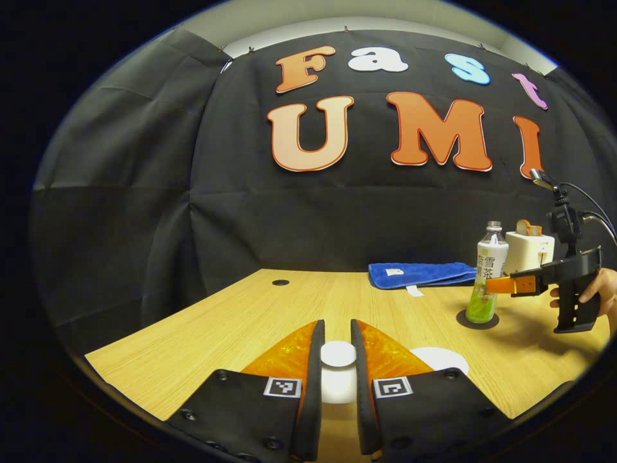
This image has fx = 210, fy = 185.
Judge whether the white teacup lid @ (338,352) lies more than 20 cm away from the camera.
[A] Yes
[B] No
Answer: [B]
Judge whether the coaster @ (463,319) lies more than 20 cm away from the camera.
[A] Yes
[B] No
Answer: [A]
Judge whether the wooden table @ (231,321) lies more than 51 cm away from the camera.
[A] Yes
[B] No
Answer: [B]
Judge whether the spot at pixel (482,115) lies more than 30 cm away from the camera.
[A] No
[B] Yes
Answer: [B]
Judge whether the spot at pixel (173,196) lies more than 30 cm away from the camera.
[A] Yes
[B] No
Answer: [A]
